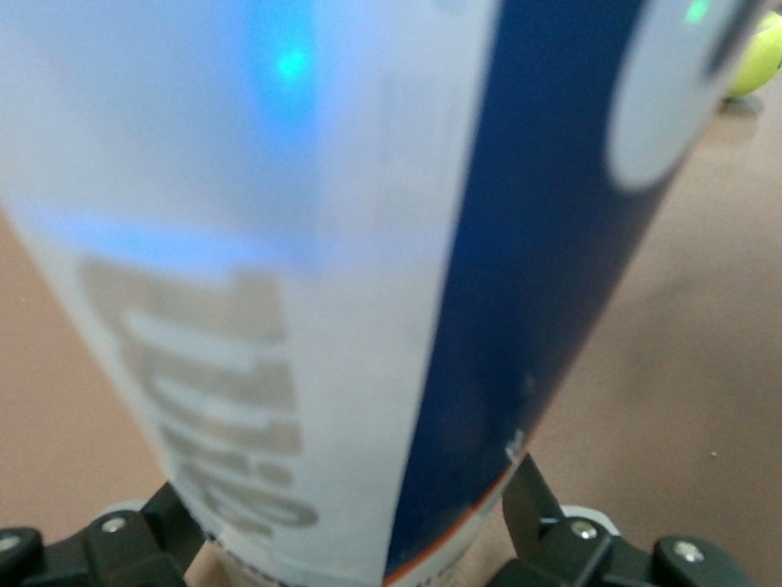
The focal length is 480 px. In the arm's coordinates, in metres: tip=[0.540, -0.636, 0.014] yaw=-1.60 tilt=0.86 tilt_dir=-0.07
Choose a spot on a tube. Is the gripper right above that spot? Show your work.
Tube: pixel (306, 269)
Going straight down, the gripper lands at: (365, 477)
Gap right in the picture ≈ -0.012 m
Gap up in the picture ≈ 0.006 m
Picture right, in the arm's axes = (cos(yaw), sin(yaw)) = (cos(-1.60), sin(-1.60)) = (-0.029, -1.000)
Picture up, in the arm's axes = (-sin(yaw), cos(yaw)) = (1.000, -0.029)
Move = gap right · picture right + gap up · picture up = -0.012 · (-0.029, -1.000) + 0.006 · (1.000, -0.029) = (0.006, 0.012) m
Goal = tip + move = (0.540, -0.636) + (0.006, 0.012) = (0.546, -0.624) m
Distance to move = √(0.006² + 0.012²) = 0.013 m
Lined up (within 0.02 m)? 0.013 < 0.02, so yes
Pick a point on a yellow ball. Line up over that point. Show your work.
Yellow ball: pixel (760, 55)
Going straight down, the gripper lands at: (365, 477)
Gap right in the picture ≈ 0.299 m
Gap up in the picture ≈ 0.321 m
Picture right, in the arm's axes = (cos(yaw), sin(yaw)) = (cos(-1.60), sin(-1.60)) = (-0.029, -1.000)
Picture up, in the arm's axes = (-sin(yaw), cos(yaw)) = (1.000, -0.029)
Move = gap right · picture right + gap up · picture up = 0.299 · (-0.029, -1.000) + 0.321 · (1.000, -0.029) = (0.312, -0.308) m
Goal = tip + move = (0.540, -0.636) + (0.312, -0.308) = (0.852, -0.944) m
Distance to move = √(0.312² + (-0.308)²) = 0.438 m
Lined up before moving (within 0.02 m)? 0.438 ≥ 0.02, so no
